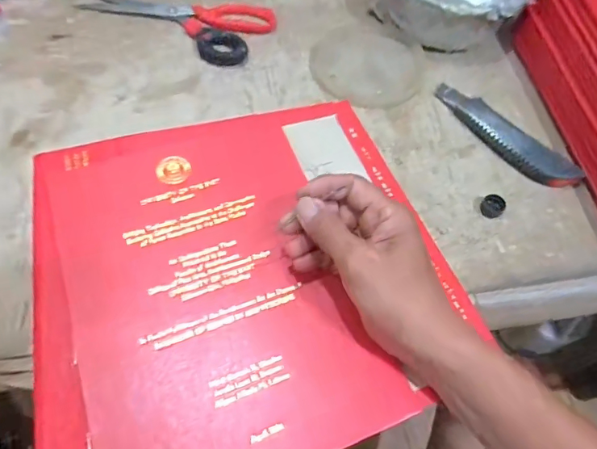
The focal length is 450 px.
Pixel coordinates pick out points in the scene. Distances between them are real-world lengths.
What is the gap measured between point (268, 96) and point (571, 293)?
33.5cm

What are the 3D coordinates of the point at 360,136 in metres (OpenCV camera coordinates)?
(0.060, -0.086, 0.444)

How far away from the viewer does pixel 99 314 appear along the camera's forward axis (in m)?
0.339

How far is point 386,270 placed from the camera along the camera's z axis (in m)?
0.298

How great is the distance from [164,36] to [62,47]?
11.0 centimetres

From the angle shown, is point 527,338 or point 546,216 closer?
point 546,216

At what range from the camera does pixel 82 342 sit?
12.91 inches

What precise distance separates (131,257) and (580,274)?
0.374 metres

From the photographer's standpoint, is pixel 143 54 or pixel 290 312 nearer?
pixel 290 312

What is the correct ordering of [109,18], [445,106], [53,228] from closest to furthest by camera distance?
[53,228] < [445,106] < [109,18]

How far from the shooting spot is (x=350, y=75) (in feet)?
1.600

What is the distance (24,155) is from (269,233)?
0.244 metres

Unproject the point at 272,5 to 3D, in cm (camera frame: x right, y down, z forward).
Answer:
(-3.1, -26.2, 54.4)

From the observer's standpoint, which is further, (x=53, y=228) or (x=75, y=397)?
(x=53, y=228)

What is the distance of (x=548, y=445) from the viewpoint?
288 mm

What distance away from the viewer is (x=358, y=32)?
0.515 meters

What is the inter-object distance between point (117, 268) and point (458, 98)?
363mm

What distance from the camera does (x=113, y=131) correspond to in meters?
0.437

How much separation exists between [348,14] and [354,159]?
0.210m

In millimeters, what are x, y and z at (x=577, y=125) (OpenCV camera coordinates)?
(263, -93, 429)

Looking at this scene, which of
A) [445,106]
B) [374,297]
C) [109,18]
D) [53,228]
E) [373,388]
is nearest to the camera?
[374,297]

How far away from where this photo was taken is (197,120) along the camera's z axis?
1.486ft

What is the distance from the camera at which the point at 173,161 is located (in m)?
0.406
